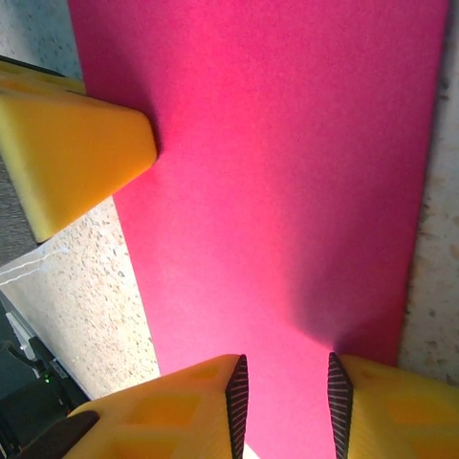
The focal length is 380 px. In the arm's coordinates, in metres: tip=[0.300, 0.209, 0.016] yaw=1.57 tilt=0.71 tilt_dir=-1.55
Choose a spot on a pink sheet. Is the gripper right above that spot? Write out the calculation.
Pink sheet: at (269, 224)
Where the gripper would land: (310, 351)
Gap right in the image ≈ -0.013 m
Gap up in the image ≈ 0.034 m
Image right, in the arm's axes = (cos(yaw), sin(yaw)) = (cos(1.57), sin(1.57)) = (0.001, 1.000)
Image up, in the arm's axes = (-sin(yaw), cos(yaw)) = (-1.000, 0.001)
Move = gap right * image right + gap up * image up = -0.013 * (0.001, 1.000) + 0.034 * (-1.000, 0.001) = (-0.034, -0.013) m
Target = tip + move = (0.300, 0.209) + (-0.034, -0.013) = (0.266, 0.196) m
Distance to move = sqrt((-0.034)^2 + (-0.013)^2) = 0.036 m
Lined up (within 0.02 m)? 0.036 >= 0.02, so no
